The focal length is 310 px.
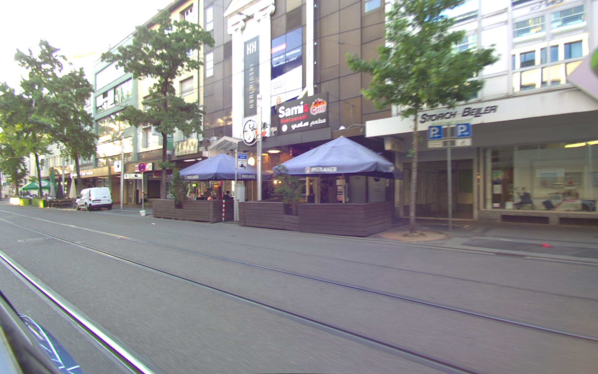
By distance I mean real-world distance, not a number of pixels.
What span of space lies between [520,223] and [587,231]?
1.97 m

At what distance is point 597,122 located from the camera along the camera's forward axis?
32.6ft

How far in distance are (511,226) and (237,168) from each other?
39.3 feet

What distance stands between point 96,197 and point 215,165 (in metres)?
15.3

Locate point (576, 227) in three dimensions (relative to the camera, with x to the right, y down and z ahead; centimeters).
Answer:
(924, 131, 1019)

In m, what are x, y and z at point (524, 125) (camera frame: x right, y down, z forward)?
(7.78, -1.99, 10.53)

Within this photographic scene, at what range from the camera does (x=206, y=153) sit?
19644 millimetres

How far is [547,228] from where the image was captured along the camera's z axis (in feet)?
33.2

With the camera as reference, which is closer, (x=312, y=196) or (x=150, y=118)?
(x=312, y=196)

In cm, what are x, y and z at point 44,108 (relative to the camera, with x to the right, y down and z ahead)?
(-1963, -590, 2443)

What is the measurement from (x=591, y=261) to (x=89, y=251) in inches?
444

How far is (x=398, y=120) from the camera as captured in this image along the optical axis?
443 inches

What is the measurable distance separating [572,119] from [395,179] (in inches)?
228

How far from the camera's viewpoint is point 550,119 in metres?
9.55

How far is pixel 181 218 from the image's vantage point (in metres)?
15.8

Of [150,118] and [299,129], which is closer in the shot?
[299,129]

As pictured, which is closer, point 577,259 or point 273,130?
point 577,259

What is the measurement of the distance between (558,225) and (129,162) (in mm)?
33421

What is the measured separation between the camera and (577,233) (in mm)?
9041

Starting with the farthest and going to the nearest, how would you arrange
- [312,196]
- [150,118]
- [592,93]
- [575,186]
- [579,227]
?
[150,118], [312,196], [575,186], [579,227], [592,93]

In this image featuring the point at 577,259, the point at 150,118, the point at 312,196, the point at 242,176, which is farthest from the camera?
the point at 150,118

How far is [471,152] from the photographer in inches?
479

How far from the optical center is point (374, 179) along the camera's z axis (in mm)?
15236
